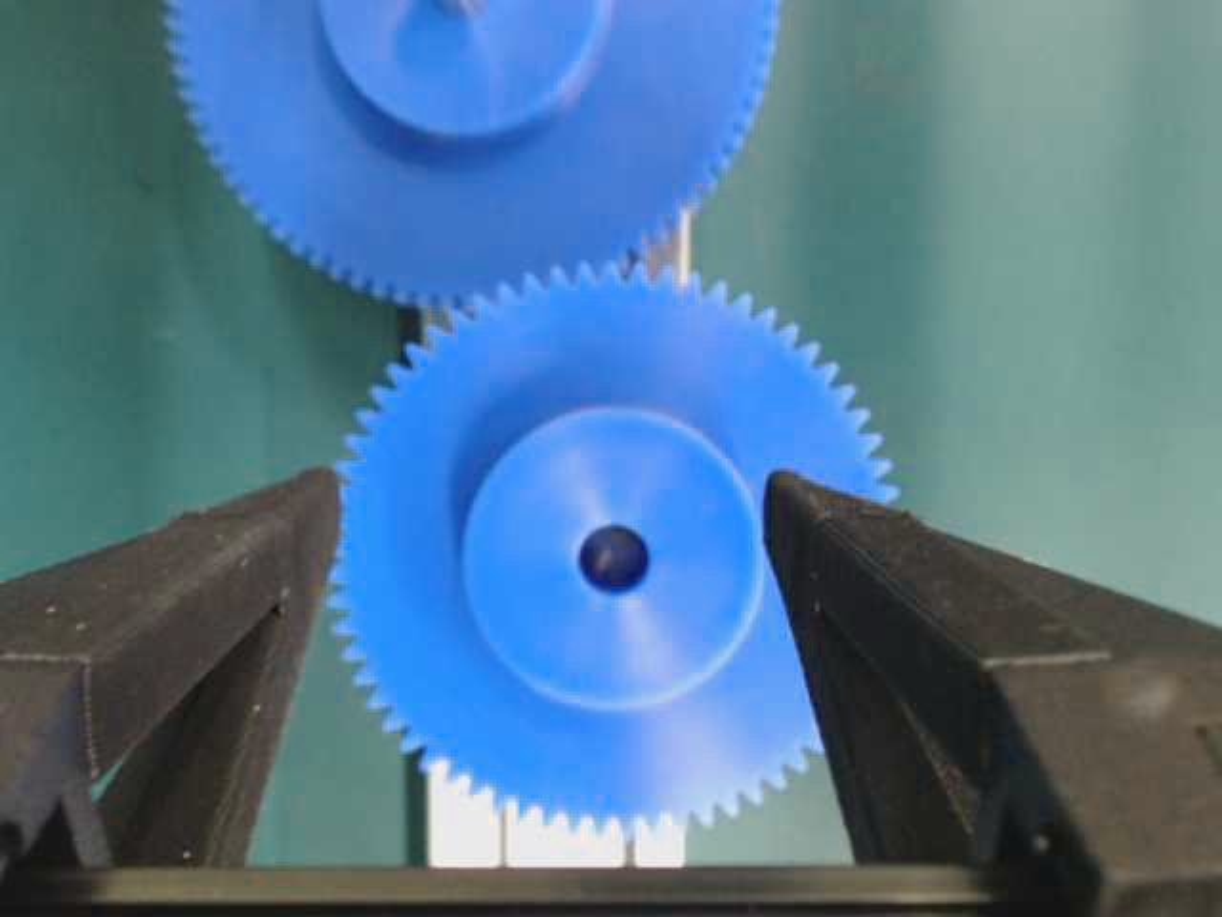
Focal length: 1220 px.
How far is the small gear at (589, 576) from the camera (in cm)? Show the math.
Physical span ≈ 9.7 cm
Endpoints: (522, 806), (675, 284)
Span in the image = √((675 - 522)² + (806 - 284)²) = 544 px
Depth = focal length × physical span / span in the image = 1220 × 9.7 / 544 = 21.8 cm
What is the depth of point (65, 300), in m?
0.298
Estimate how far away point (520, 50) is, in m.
0.215
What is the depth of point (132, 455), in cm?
29.8
